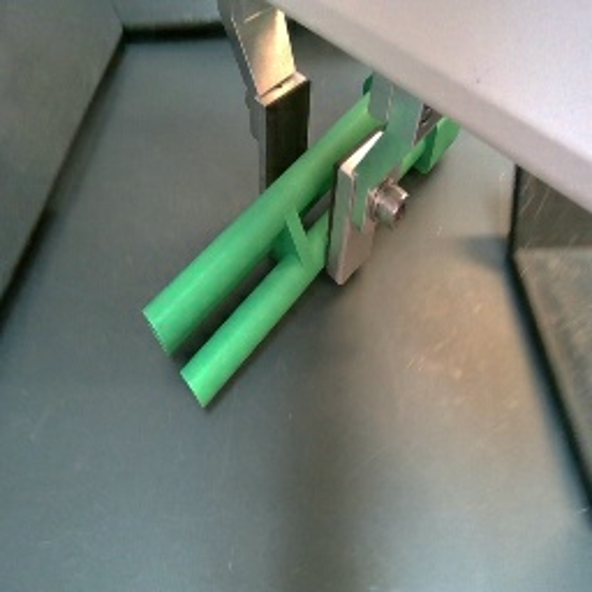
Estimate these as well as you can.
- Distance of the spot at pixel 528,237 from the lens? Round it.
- 14 cm
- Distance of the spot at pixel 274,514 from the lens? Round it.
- 11 cm
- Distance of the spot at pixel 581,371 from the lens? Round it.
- 12 cm
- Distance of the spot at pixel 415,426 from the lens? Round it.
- 12 cm
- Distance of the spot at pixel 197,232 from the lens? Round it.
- 16 cm
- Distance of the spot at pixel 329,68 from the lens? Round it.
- 22 cm
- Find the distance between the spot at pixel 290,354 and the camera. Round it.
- 13 cm
